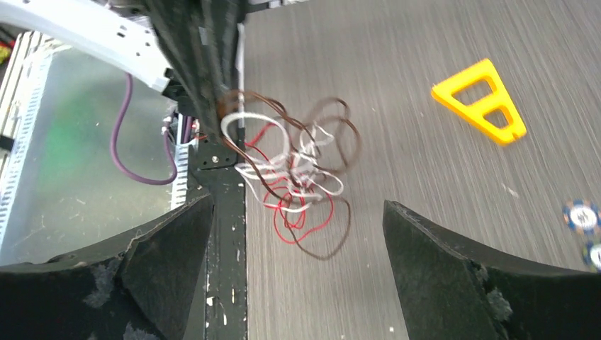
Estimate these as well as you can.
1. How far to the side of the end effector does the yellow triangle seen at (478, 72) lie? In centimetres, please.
26.7 right
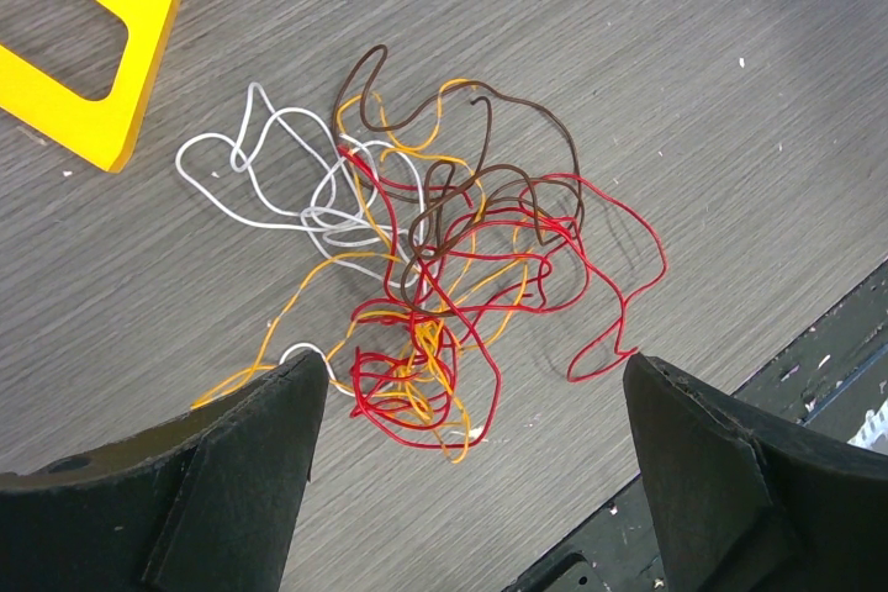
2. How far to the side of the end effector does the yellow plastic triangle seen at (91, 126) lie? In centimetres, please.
15.6 left
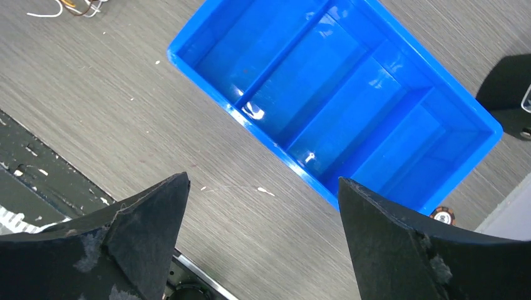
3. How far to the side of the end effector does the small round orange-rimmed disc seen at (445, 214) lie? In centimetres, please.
27.2 right
